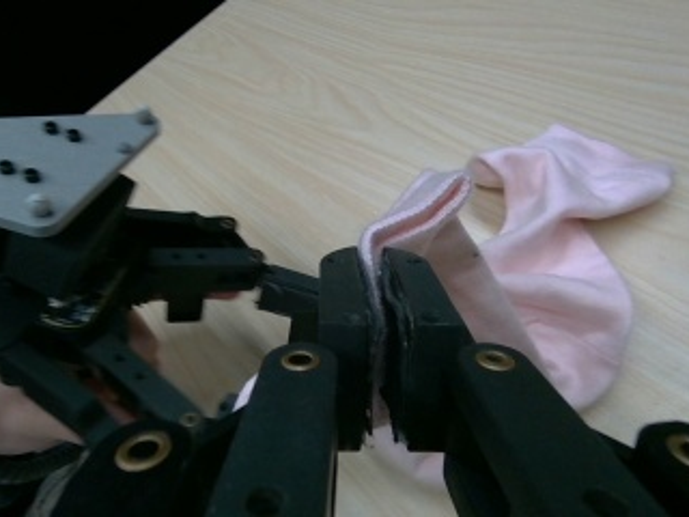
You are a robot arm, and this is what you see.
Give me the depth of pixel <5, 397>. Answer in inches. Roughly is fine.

around 6 in

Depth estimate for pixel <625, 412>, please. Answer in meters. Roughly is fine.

around 0.18 m

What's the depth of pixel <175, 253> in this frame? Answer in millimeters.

around 190 mm

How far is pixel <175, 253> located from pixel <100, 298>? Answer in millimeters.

around 37 mm

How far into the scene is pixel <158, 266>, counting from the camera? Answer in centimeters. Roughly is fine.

around 18 cm

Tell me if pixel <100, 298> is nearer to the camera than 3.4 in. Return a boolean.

false

